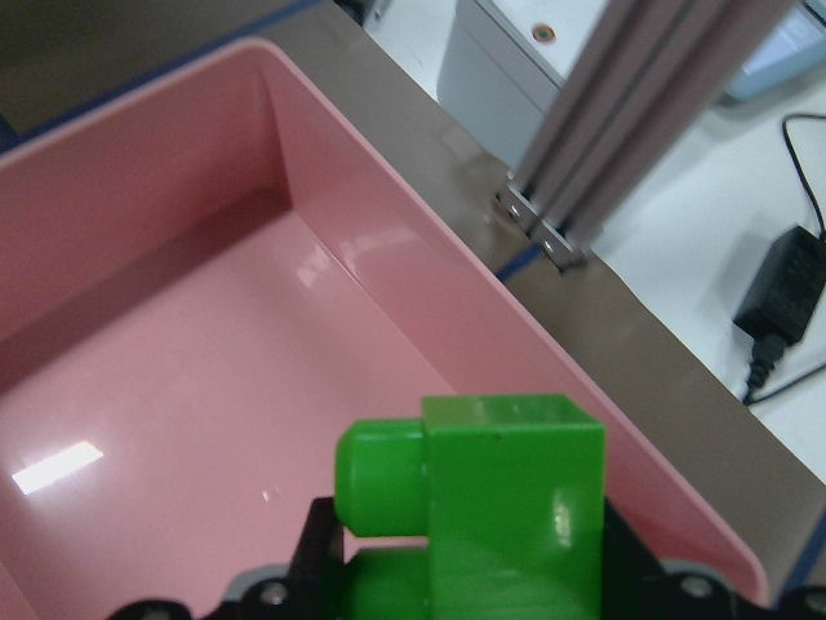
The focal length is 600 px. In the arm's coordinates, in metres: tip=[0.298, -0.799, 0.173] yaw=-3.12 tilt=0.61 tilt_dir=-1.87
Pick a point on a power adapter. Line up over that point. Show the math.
Power adapter: at (778, 304)
Where the gripper would land: (459, 526)
Gap right in the picture ≈ 0.329 m
Gap up in the picture ≈ 0.192 m
Picture right, in the arm's axes = (cos(yaw), sin(yaw)) = (cos(-3.12), sin(-3.12)) = (-1.000, -0.022)
Picture up, in the arm's axes = (-sin(yaw), cos(yaw)) = (0.022, -1.000)
Move = gap right × picture right + gap up × picture up = 0.329 × (-1.000, -0.022) + 0.192 × (0.022, -1.000) = (-0.325, -0.199) m
New position = tip + move = (0.298, -0.799) + (-0.325, -0.199) = (-0.027, -0.998) m
Distance to move = √((-0.325)² + (-0.199)²) = 0.381 m
Lined up before moving (within 0.02 m)? 0.381 ≥ 0.02, so no
